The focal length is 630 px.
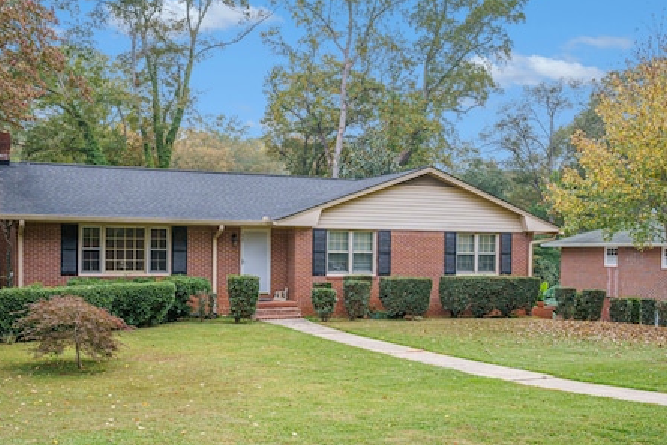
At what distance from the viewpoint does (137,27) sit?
105 feet

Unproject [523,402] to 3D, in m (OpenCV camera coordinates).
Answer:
(2.14, 2.03, 7.14)

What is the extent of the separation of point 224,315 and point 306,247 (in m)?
3.03

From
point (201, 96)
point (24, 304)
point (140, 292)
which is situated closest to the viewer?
point (24, 304)

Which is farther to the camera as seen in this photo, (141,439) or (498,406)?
(498,406)

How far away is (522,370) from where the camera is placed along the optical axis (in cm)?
949

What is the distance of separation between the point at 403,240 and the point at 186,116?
1777 centimetres

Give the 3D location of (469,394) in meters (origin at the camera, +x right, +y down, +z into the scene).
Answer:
(1.63, 2.08, 7.57)

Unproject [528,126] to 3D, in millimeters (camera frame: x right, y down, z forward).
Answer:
(12994, -6380, 43616)

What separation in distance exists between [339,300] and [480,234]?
5.23 meters

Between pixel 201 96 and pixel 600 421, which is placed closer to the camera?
pixel 600 421

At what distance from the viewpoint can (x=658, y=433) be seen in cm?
575

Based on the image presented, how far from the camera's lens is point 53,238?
1567cm

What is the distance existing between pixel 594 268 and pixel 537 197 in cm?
1647

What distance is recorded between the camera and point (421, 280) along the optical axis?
58.9 feet

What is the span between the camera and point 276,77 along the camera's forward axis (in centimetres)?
3491

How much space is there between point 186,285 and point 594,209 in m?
10.4

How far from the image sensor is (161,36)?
3215cm

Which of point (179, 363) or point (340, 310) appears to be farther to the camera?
point (340, 310)

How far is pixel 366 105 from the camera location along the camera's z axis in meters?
35.5

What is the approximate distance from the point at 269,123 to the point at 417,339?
24550 mm

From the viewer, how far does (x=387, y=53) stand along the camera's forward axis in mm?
35611

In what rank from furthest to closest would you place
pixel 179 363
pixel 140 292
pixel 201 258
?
pixel 201 258, pixel 140 292, pixel 179 363
